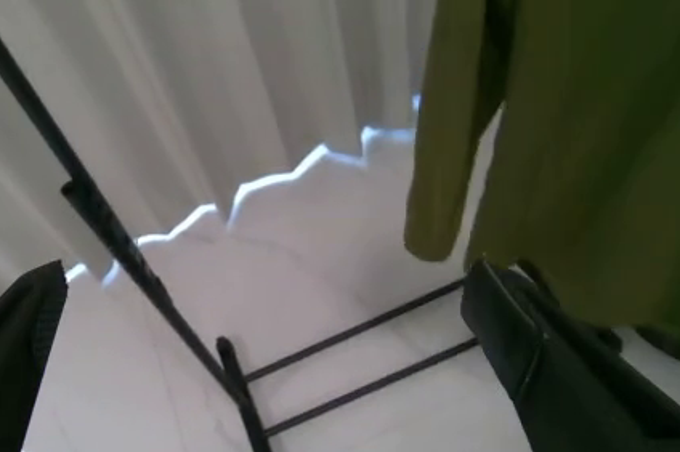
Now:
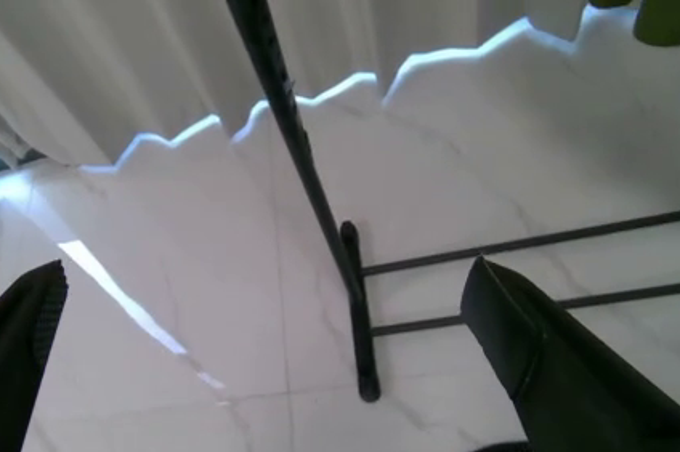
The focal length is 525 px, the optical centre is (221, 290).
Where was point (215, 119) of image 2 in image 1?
[82, 267]
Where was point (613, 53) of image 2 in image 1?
[394, 162]
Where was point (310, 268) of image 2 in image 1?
[197, 387]
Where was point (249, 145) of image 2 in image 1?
[119, 285]
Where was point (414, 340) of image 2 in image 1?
[303, 431]
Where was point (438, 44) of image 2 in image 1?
[260, 172]
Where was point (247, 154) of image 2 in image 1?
[119, 295]
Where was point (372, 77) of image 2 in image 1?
[214, 208]
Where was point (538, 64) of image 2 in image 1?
[341, 178]
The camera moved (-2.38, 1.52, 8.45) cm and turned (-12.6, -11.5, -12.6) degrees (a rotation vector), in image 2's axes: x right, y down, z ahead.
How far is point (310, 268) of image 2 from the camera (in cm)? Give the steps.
Match in image 1: (197, 387)
Lens distortion: small
Corrected for the turn = (197, 387) rotated by (12.6, 11.5, 12.6) degrees = (294, 275)
Disparity in x = 294 − 310 = -16 px
Pixels from centre = 294 − 221 = 73 px
Depth = (focal length × move right − pixels from centre × move ahead) / disparity = (525 × (-2.38) − 73 × 8.45) / (-16) = (-1249.5 − 616.85) / (-16) = -1866.35 / (-16) = 116.6 cm
